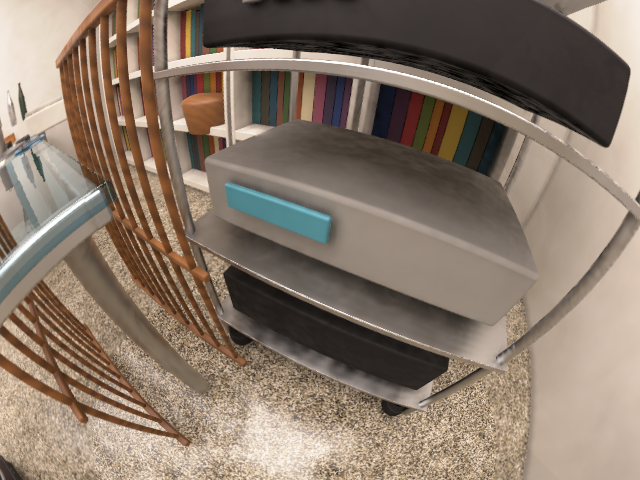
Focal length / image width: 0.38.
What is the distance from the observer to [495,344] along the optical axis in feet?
1.107

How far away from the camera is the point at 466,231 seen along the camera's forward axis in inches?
11.83

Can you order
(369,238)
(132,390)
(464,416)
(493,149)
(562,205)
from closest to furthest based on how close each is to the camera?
(369,238) < (132,390) < (464,416) < (493,149) < (562,205)

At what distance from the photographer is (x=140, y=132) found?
158.7 centimetres

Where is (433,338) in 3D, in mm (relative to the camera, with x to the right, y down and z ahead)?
(189, 164, 351)

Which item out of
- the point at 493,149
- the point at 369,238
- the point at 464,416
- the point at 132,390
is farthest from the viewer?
the point at 493,149

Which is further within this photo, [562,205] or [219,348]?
[562,205]

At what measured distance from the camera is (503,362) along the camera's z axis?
11.72 inches

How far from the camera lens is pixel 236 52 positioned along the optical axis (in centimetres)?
83.5

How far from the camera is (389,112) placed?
0.890 m

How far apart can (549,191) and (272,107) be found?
177.6 cm

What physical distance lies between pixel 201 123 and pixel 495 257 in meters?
1.408

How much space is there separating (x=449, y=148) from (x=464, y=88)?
29.7 centimetres

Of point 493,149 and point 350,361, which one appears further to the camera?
point 493,149

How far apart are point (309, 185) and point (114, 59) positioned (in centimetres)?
277.8

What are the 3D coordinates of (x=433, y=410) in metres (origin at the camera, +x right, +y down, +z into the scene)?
(0.418, 0.628, 0.669)

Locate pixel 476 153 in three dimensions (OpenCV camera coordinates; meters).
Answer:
(0.649, -0.359, 0.816)

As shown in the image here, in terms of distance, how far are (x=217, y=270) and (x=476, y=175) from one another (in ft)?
3.583

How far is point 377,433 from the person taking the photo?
2.016 ft

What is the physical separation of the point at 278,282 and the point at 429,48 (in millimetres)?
404

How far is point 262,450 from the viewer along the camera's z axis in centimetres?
54.4

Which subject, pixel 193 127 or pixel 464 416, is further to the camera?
pixel 193 127

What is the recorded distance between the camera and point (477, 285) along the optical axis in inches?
11.95
